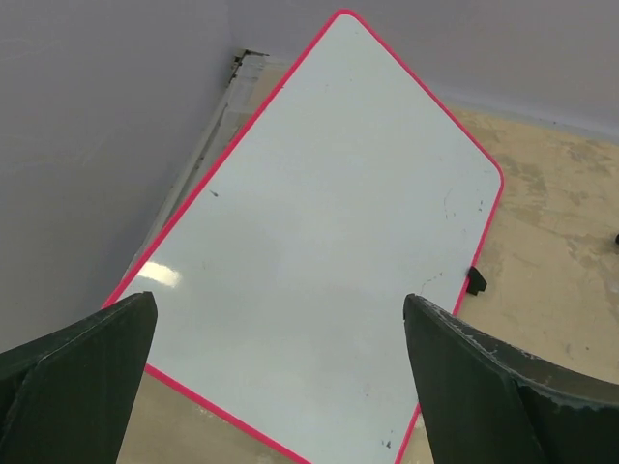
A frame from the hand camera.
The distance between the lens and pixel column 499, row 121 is 634 millimetres.
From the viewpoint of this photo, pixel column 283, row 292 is 357 millimetres away.
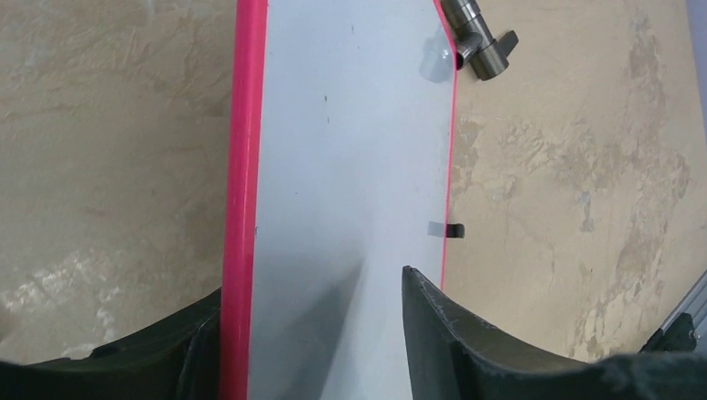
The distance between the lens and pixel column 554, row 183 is 471 millimetres.
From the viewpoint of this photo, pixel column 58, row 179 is 242 millimetres away.
